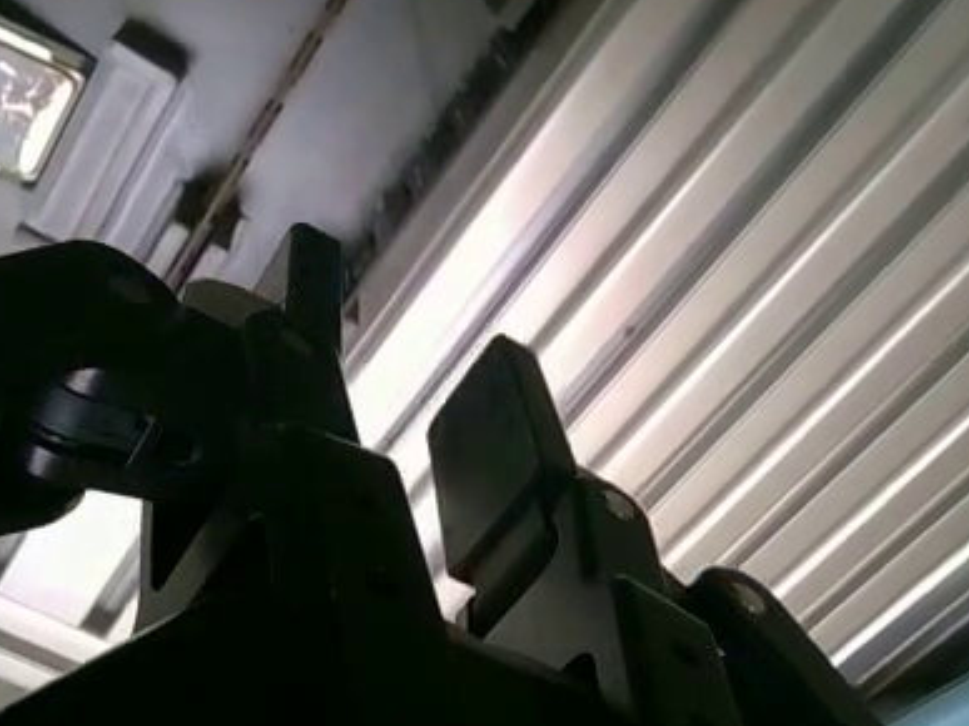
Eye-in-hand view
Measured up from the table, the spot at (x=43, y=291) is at 14.3 centimetres.
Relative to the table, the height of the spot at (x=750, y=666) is 16.2 centimetres.
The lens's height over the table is 23.5 centimetres.
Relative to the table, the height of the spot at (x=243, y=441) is 14.9 centimetres.
